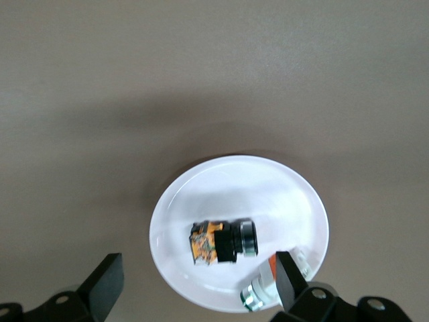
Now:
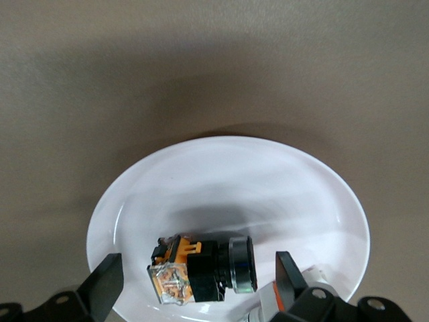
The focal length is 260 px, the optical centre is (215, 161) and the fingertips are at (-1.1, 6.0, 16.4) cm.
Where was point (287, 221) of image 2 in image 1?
[277, 213]
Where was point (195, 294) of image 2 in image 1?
[218, 256]
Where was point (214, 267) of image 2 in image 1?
[231, 239]
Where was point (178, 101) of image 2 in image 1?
[209, 136]
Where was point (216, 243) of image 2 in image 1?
[232, 225]
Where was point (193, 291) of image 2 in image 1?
[217, 253]
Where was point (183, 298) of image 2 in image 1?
[210, 260]
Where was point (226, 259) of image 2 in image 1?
[239, 235]
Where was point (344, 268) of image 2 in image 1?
[315, 247]
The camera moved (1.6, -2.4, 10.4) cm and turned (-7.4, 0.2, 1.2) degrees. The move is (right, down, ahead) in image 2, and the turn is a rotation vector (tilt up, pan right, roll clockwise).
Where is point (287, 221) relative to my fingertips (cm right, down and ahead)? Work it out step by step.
Match in image 1: (277, 213)
Lens distortion: small
Without the rotation = (277, 213) rotated by (7.4, -0.2, -1.2) degrees = (276, 177)
Disparity in y = 177 - 221 = -44 px
Pixels from centre = 177 - 161 = 16 px
Depth = (focal length * move down - pixels from centre * move ahead) / disparity = (260 * (-2.4) - 16 * 10.4) / (-44) = (-624 - 166.4) / (-44) = -790.4 / (-44) = 18.0 cm
Right of the camera = (x - centre x) * depth / focal length = (287 - 215) * 18.0 / 260 = 5.0 cm
Down from the camera = (y - centre y) * depth / focal length = (221 - 161) * 18.0 / 260 = 4.2 cm
Offset = (right, down, depth) - fingertips = (5.0, 4.2, 18.0) - (-1.1, 6.0, 16.4) = (6.1, -1.8, 1.6) cm
If I closed now, would that point be between the fingertips? no
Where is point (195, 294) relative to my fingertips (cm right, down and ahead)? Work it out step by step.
Match in image 1: (218, 256)
Lens distortion: small
Without the rotation = (218, 256) rotated by (7.4, -0.2, -1.2) degrees = (219, 219)
Disparity in y = 219 - 294 = -75 px
Pixels from centre = 219 - 161 = 58 px
Depth = (focal length * move down - pixels from centre * move ahead) / disparity = (260 * (-2.4) - 58 * 10.4) / (-75) = (-624 - 603.2) / (-75) = -1227.2 / (-75) = 16.4 cm
Right of the camera = (x - centre x) * depth / focal length = (195 - 215) * 16.4 / 260 = -1.3 cm
Down from the camera = (y - centre y) * depth / focal length = (294 - 161) * 16.4 / 260 = 8.4 cm
Offset = (right, down, depth) - fingertips = (-1.3, 8.4, 16.4) - (-1.1, 6.0, 16.4) = (-0.2, 2.4, 0.0) cm
If I closed now, would that point be between the fingertips? no
